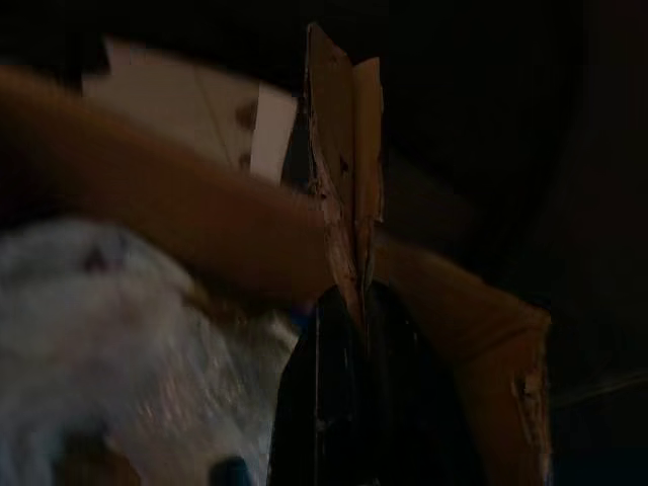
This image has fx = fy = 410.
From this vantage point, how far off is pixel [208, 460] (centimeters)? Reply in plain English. Pixel [208, 460] lies at roughly 24.1cm from the camera.
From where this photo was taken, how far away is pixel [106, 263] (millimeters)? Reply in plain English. Pixel [106, 263] appears at a camera distance of 338mm.
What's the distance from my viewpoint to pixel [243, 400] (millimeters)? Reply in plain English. The distance between the lens and pixel [243, 400] is 265mm.
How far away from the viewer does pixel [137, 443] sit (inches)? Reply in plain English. The camera sees pixel [137, 443] at a depth of 10.1in.
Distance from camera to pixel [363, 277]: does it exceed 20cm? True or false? False.
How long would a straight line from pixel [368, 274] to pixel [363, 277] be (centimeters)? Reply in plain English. distance from pixel [368, 274] to pixel [363, 277] is roughly 0.2cm
